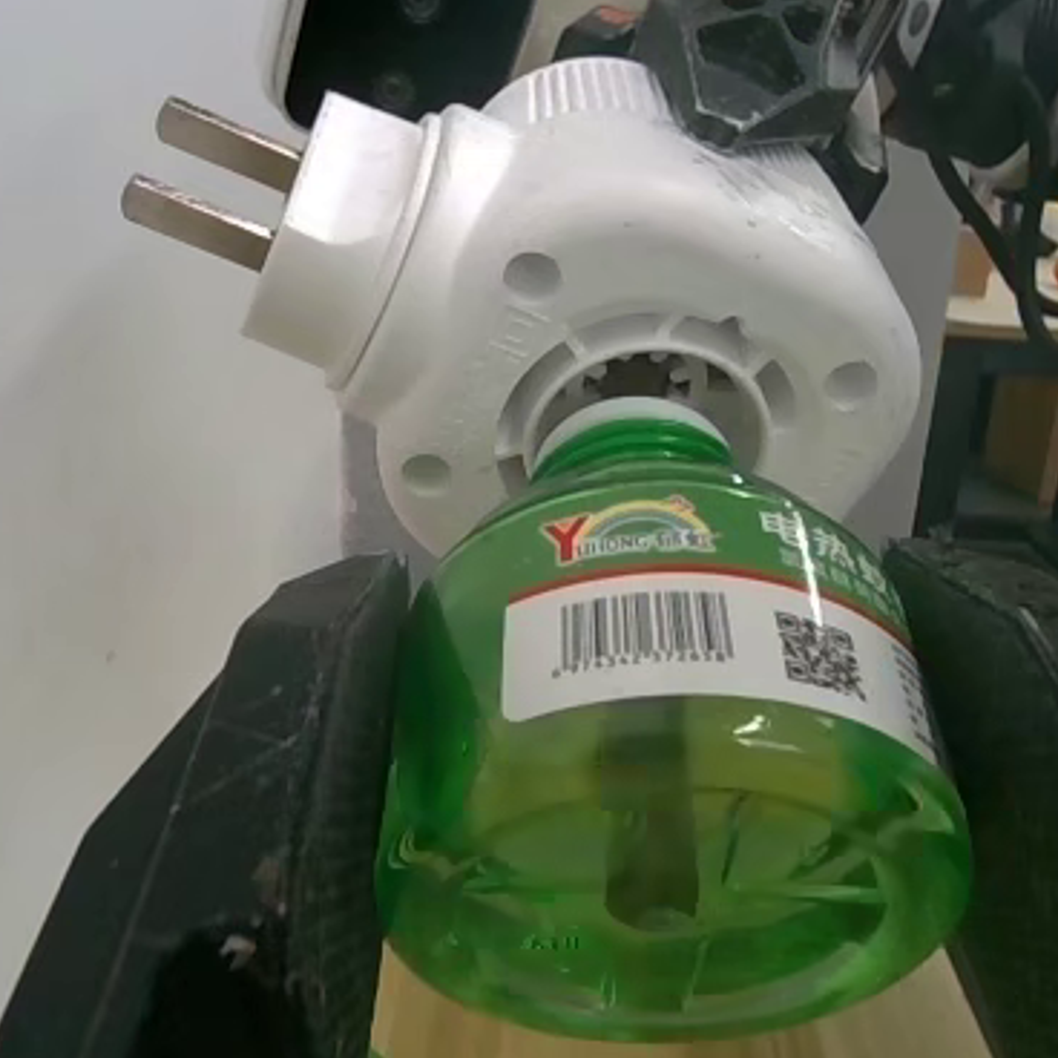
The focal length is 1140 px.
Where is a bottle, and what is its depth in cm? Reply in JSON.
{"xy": [622, 697], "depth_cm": 6.7}
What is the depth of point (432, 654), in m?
0.080
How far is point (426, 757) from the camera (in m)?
0.076
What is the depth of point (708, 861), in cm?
7.3
